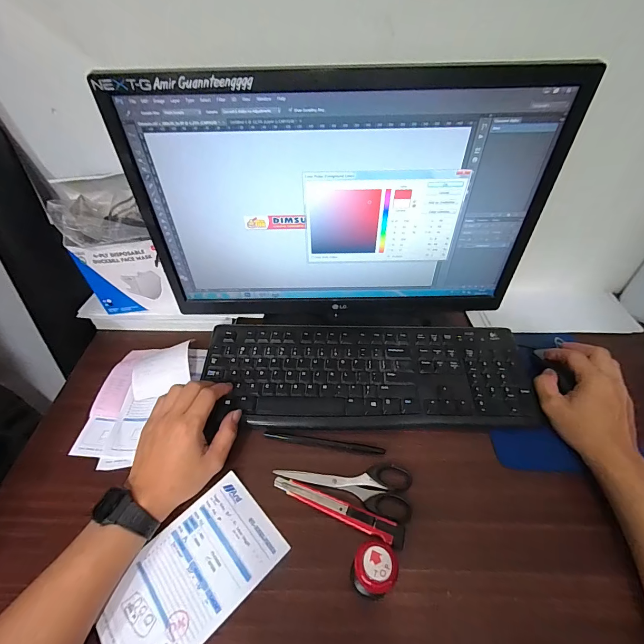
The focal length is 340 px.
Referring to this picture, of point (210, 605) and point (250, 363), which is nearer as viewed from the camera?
point (210, 605)

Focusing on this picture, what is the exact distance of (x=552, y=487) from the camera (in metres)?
0.375

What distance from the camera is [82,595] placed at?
0.924ft

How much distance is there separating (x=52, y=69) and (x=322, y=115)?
0.325 metres

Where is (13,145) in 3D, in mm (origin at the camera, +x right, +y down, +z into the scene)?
(-386, -220, 419)

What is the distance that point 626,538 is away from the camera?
1.079 feet

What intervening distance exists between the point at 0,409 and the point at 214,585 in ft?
2.799

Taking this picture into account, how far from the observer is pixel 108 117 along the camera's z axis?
306mm

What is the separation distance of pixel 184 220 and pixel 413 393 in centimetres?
35.0

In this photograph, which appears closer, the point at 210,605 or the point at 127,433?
the point at 210,605

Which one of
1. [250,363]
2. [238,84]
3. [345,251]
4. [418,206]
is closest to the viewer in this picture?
[238,84]

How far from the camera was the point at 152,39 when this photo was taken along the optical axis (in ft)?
1.258

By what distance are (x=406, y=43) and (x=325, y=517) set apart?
500 millimetres

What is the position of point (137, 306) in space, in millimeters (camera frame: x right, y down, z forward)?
(-278, -23, 506)

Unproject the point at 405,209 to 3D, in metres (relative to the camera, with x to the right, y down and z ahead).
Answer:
(0.091, -0.123, 0.366)

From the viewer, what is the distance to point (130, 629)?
300 mm

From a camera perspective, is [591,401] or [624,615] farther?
[591,401]

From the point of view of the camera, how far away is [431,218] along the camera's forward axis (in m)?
0.374

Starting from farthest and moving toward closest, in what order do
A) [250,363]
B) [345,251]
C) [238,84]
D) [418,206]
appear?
[250,363] → [345,251] → [418,206] → [238,84]

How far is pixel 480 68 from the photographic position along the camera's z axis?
0.919 feet

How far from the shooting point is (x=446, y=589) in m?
0.314

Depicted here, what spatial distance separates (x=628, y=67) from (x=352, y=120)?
0.382 metres

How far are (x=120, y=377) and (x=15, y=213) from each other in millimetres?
251
